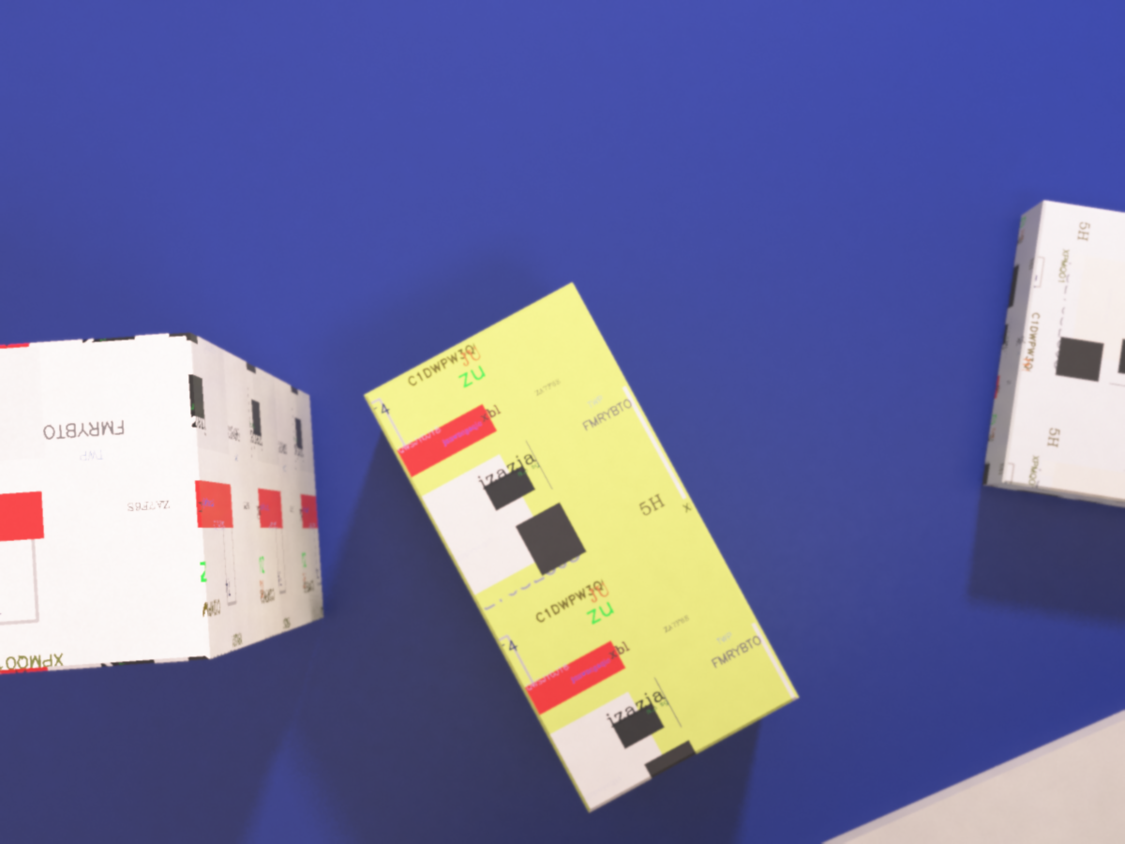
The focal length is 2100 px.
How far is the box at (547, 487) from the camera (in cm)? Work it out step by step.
Real size ≈ 12.3 cm
Edge pixels: (467, 339), (693, 754)
Size in pixels = √((693 - 467)² + (754 - 339)²) = 473 px
Depth = focal length × real size / size in pixels = 2100 × 12.3 / 473 = 54.6 cm
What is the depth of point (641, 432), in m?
0.55
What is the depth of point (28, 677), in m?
0.62
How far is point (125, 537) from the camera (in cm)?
42.4
